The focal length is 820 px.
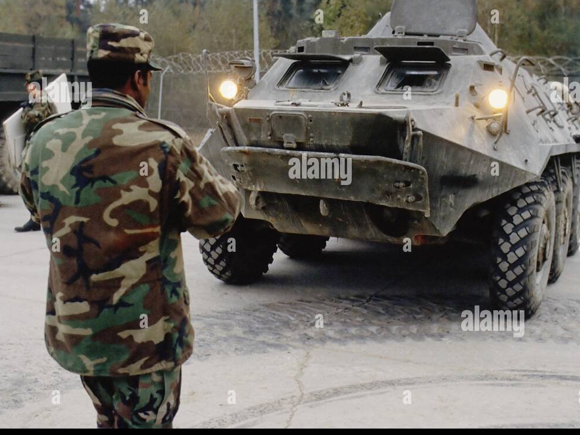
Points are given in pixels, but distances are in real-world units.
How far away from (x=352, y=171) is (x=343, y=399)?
150 cm

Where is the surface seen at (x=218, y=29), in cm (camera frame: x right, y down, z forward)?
(-239, -623, 2707)

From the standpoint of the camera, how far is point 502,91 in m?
5.44

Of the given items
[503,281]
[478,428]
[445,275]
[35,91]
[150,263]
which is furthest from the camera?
[35,91]

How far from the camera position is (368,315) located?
5.70m

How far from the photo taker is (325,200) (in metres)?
5.37

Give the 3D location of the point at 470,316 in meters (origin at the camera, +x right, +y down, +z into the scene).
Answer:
(1.25, 0.69, 5.65)

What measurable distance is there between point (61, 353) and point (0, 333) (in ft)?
9.29

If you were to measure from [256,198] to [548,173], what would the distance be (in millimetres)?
2410

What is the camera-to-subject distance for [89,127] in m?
2.55

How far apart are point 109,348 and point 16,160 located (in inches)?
308

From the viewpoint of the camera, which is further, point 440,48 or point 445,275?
point 445,275

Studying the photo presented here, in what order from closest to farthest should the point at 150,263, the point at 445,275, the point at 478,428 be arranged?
the point at 150,263
the point at 478,428
the point at 445,275

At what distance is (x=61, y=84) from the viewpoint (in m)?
10.5

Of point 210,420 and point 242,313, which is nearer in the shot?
point 210,420

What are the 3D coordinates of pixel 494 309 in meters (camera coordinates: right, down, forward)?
(1.40, 0.63, 5.57)

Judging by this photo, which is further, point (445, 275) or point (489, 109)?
point (445, 275)

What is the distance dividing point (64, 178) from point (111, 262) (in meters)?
0.29

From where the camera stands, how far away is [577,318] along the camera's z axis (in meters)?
5.66

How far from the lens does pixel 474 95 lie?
5520 millimetres

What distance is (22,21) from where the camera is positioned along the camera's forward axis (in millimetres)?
37828

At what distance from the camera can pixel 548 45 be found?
23540mm
